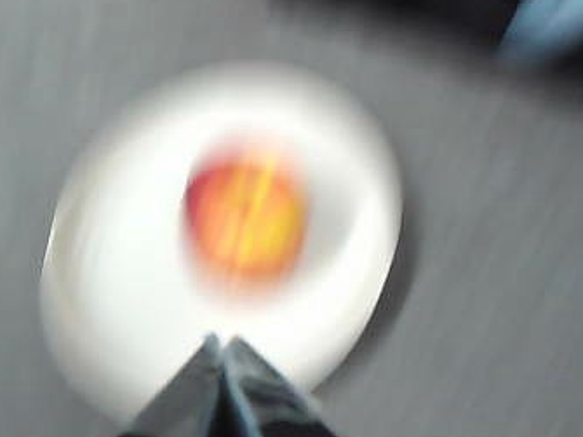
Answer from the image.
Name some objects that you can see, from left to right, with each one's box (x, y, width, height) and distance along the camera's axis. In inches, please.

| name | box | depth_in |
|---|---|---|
| white plate | [40, 61, 362, 360] | 18.2 |
| red and yellow apple | [184, 148, 122, 134] | 15.8 |

